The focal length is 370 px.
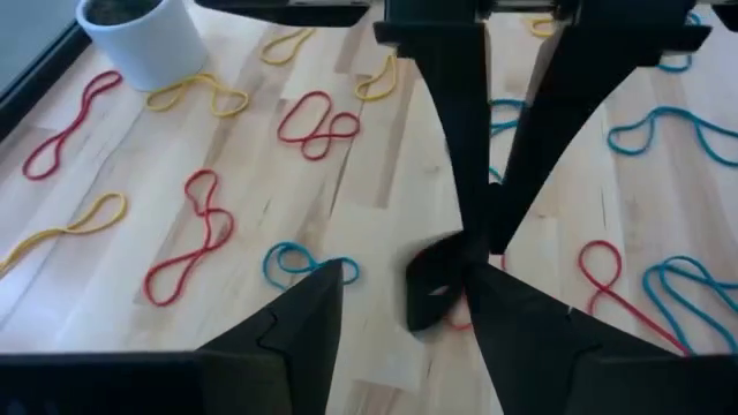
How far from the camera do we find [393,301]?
0.263 m

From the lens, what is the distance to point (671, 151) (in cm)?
30.7

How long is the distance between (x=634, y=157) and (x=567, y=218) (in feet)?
0.288

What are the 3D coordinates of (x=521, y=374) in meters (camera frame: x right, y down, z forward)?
(0.030, 0.033, 0.075)

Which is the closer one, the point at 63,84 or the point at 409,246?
the point at 409,246

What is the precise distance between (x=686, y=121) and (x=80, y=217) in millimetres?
535

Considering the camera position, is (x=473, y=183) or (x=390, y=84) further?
(x=390, y=84)

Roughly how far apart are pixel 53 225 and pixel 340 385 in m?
0.287

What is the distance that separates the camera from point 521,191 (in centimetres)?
11.4

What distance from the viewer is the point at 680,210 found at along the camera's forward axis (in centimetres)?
28.0

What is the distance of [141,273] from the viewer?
0.951 ft

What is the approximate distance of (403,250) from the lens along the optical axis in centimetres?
28.2

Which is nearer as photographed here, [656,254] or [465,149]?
[465,149]

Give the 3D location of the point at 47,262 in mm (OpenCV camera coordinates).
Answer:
(-266, 42, 302)

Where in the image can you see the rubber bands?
[317, 120]

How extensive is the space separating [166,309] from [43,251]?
13.3 cm

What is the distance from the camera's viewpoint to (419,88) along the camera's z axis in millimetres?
369

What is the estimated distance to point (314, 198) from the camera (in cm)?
31.3
